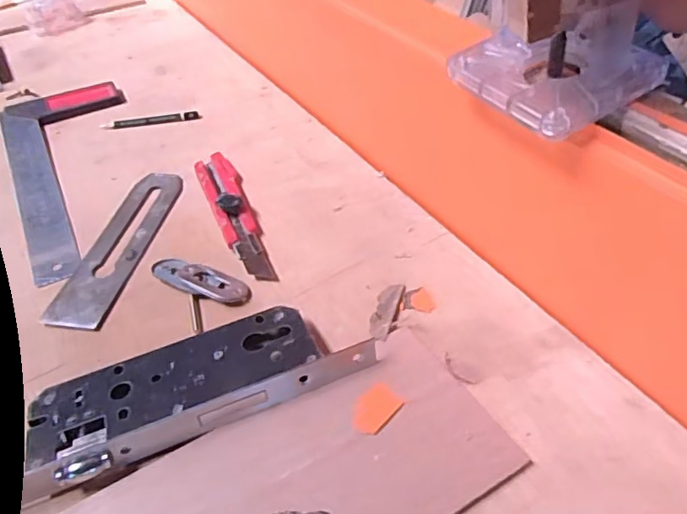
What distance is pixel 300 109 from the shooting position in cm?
60.5

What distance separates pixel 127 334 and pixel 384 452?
0.656 ft

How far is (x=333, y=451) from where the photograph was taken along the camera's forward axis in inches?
12.41

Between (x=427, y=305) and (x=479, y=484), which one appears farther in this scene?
(x=427, y=305)

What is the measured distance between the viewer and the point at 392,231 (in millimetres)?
459

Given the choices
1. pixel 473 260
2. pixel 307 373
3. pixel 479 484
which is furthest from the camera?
pixel 473 260

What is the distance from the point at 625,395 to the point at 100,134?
539 mm

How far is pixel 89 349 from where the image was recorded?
38.6 centimetres

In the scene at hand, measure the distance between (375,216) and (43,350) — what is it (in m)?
0.267

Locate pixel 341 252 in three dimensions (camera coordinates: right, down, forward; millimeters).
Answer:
(-2, -4, 442)

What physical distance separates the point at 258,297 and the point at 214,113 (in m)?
0.288

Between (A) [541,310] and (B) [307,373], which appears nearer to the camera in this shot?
(B) [307,373]

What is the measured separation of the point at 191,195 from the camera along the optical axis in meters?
0.508

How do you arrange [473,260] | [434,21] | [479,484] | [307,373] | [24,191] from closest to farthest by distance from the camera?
[479,484], [307,373], [434,21], [473,260], [24,191]

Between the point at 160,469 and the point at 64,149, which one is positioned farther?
the point at 64,149

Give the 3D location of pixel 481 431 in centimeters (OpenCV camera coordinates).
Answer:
(7.9, 10.0, 32.1)

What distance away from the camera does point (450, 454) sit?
312 millimetres

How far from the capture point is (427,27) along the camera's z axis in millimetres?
390

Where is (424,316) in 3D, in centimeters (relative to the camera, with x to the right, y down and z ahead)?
(5.6, 4.1, 39.0)

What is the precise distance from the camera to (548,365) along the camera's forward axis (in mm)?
356

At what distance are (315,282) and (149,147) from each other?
26.3cm

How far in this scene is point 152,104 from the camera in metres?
0.631

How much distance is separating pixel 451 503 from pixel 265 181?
32.3cm
